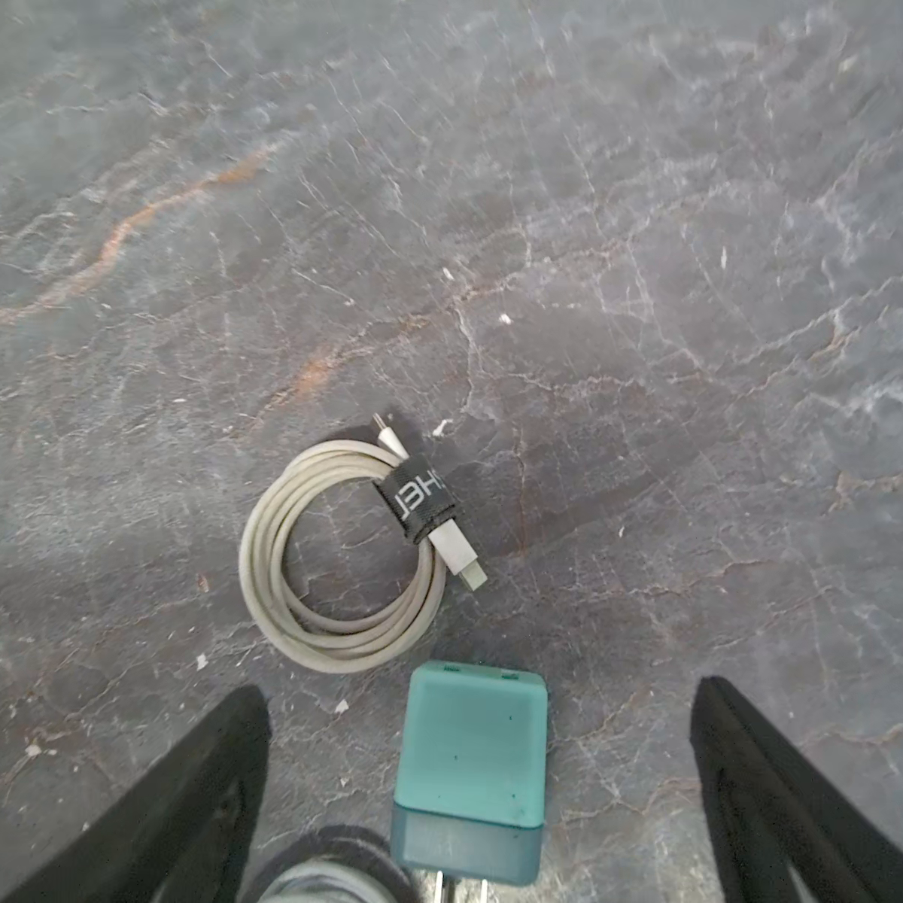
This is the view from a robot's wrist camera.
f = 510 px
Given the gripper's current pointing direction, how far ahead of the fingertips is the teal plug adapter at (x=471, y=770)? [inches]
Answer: 1.0 in.
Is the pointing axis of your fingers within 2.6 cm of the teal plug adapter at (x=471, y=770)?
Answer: No.
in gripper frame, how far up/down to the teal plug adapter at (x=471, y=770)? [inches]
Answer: Down: 2.0 in.
